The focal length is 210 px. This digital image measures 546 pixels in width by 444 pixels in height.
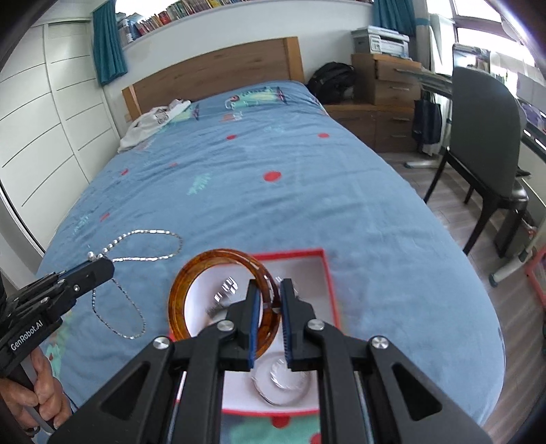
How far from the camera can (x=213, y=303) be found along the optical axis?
0.283 m

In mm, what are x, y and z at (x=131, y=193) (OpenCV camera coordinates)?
(-469, -124, 589)

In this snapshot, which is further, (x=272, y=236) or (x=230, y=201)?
(x=230, y=201)

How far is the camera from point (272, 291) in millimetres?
117

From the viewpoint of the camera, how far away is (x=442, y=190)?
1063 mm

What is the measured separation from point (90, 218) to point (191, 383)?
81.1 centimetres

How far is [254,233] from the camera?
368mm

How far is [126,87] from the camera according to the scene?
120.2 cm

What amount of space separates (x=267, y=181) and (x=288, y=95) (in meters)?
0.959

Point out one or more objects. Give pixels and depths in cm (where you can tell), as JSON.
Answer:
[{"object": "red jewelry box", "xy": [325, 273], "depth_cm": 26.5}, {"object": "clear bangle", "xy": [282, 384]}, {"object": "blue bedspread", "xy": [255, 170], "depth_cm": 53.2}, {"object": "dark chair", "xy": [484, 136]}, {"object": "amber bangle", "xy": [218, 296]}]

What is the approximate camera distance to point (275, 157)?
573 mm

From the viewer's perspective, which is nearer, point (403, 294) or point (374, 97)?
point (403, 294)

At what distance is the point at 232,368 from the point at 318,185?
411 mm

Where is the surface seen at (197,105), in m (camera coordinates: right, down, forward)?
(-0.506, -0.870, 1.212)

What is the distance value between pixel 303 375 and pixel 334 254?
0.177 metres

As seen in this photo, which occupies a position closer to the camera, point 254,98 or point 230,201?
point 230,201

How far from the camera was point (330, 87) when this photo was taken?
1.214 metres

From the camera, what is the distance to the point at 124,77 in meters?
1.161
